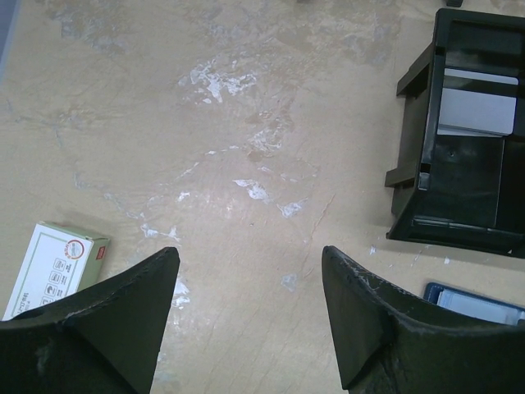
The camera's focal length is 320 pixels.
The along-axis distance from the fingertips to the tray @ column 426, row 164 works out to 0.091 m.
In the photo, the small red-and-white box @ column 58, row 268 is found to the left of the gripper.
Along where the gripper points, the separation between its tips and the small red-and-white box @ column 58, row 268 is 0.065 m.
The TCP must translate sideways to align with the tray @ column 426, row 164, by 0.124 m right.
